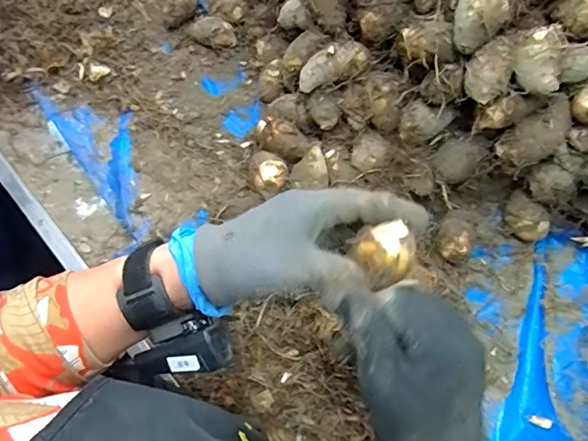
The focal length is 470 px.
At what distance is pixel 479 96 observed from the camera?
429 mm

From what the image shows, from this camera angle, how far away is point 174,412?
0.898ft

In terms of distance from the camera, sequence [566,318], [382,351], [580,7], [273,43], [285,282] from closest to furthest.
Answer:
[382,351], [285,282], [580,7], [566,318], [273,43]

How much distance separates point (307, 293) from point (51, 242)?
0.967 ft

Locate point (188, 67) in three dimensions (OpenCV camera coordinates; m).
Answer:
(-0.137, -0.199, 0.616)

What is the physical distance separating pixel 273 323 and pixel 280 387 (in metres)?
0.062

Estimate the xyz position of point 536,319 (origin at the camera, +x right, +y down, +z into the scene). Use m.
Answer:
(0.257, 0.105, 0.501)

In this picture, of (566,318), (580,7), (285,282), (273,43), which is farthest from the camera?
(273,43)

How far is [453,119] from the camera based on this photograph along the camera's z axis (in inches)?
19.46

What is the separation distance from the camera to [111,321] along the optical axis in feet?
1.058

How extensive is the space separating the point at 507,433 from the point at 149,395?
0.368m

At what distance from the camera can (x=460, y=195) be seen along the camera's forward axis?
0.532m

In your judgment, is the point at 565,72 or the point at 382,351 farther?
the point at 565,72

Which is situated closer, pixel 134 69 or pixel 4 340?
pixel 4 340

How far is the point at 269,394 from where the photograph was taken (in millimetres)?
451

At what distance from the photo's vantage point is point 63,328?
1.045 feet

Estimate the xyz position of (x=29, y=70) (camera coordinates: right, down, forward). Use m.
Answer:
(-0.338, -0.191, 0.604)

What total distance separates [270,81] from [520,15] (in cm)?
27.6

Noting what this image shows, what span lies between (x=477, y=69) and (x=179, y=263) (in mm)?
307

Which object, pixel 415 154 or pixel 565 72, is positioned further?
pixel 415 154

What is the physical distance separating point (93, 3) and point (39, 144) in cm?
20.6

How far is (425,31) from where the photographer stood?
42.7 centimetres

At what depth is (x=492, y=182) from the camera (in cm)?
52.2
